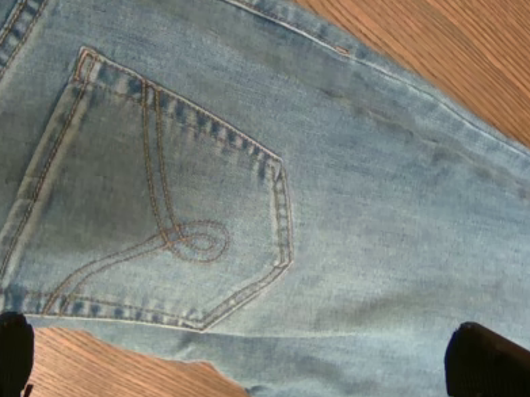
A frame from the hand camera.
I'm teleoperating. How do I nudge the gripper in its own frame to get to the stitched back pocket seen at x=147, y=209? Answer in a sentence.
Move the gripper 5.7 cm left, 5.7 cm down and 15.8 cm forward.

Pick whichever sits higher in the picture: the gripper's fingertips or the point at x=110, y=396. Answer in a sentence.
The gripper's fingertips are higher in the picture.

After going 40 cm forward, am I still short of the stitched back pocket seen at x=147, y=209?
No

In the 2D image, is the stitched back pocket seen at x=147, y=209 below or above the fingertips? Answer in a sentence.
The stitched back pocket seen at x=147, y=209 appears above the fingertips in the 2D image.

